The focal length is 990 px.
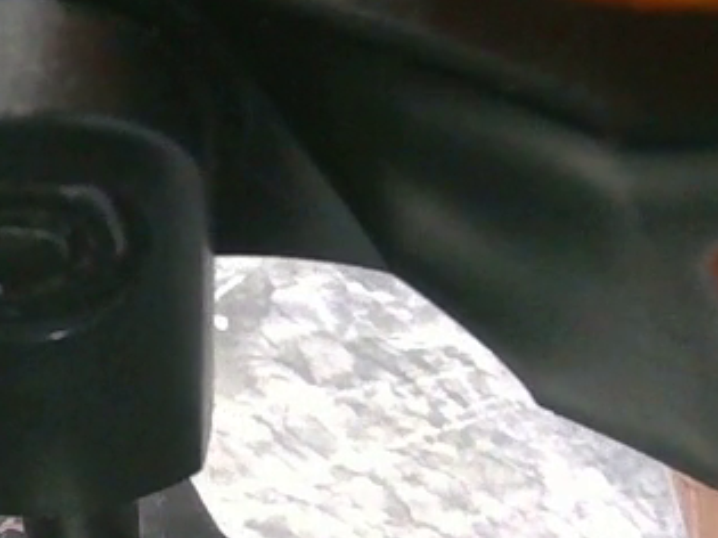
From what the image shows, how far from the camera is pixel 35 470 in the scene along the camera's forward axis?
2.91 inches

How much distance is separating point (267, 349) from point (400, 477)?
0.067 meters

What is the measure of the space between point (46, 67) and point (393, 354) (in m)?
0.332

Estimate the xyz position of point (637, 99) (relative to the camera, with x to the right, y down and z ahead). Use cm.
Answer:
(1.4, -0.9, 5.6)

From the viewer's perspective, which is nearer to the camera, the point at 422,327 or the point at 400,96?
the point at 400,96

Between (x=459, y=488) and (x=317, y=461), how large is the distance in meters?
0.052

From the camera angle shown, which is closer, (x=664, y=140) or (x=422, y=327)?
(x=664, y=140)

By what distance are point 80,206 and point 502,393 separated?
0.340m

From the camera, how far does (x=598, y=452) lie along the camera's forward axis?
0.388m

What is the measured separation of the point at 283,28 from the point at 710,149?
0.025 meters

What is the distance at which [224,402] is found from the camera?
358 mm

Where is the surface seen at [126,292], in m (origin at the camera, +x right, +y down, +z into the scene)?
(-0.016, 0.002, 0.067)

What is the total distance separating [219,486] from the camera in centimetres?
34.2

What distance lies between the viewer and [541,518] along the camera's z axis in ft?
1.212

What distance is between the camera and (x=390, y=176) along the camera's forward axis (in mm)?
66

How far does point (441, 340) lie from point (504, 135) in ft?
1.103

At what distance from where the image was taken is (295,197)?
0.071 m

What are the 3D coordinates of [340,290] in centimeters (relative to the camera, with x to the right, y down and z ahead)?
(-0.9, 0.9, 39.3)

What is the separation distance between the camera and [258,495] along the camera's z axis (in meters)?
0.345

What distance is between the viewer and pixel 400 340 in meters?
0.389

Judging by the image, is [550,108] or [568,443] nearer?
[550,108]
